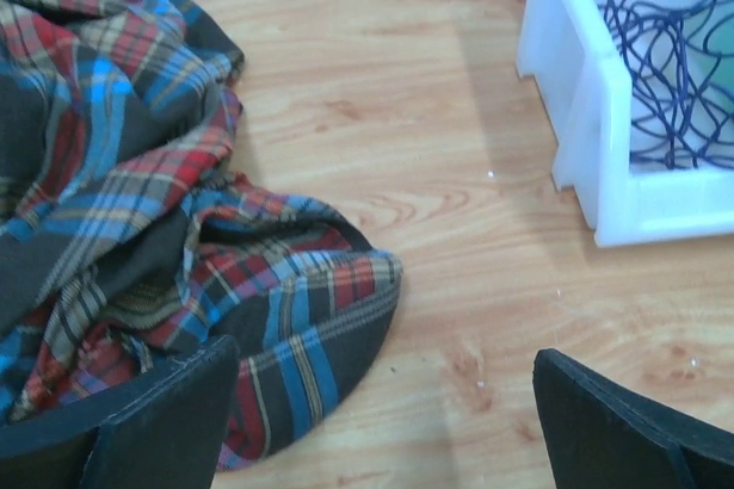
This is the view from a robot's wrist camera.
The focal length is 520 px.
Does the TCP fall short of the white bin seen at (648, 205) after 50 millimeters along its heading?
yes
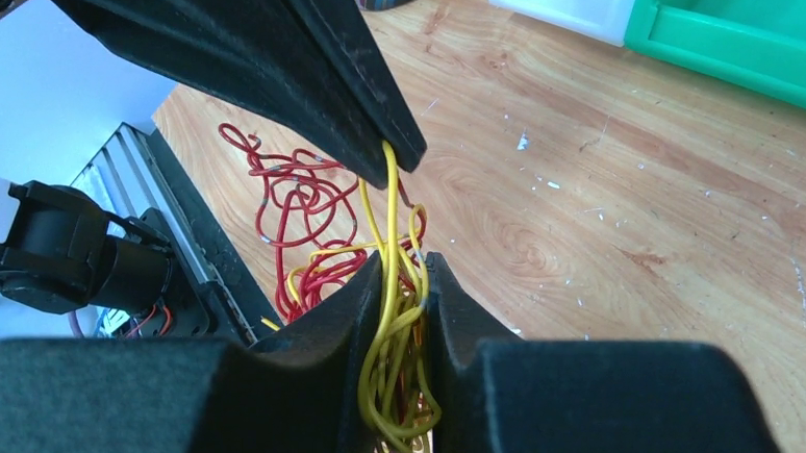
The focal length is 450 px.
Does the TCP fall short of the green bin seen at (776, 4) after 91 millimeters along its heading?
yes
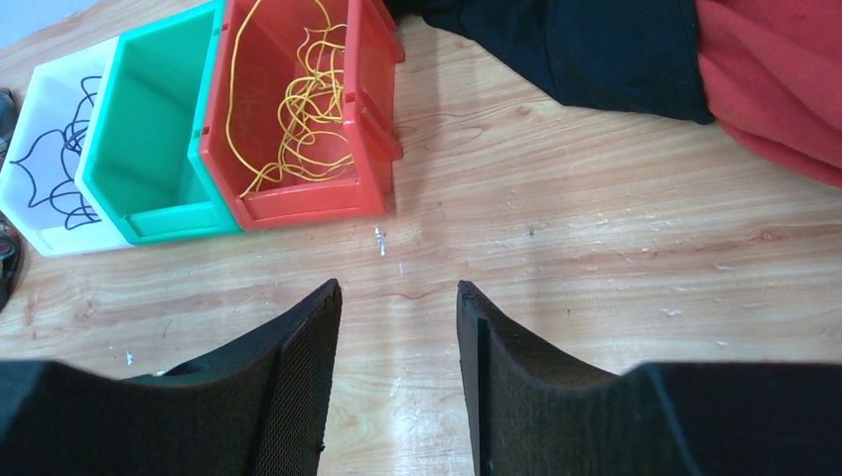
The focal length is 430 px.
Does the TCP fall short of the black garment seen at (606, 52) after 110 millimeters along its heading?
yes
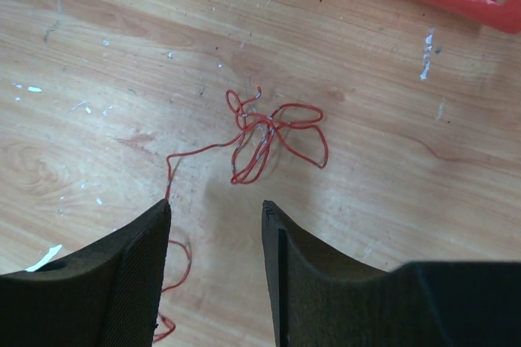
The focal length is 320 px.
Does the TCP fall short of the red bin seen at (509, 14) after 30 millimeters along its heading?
yes
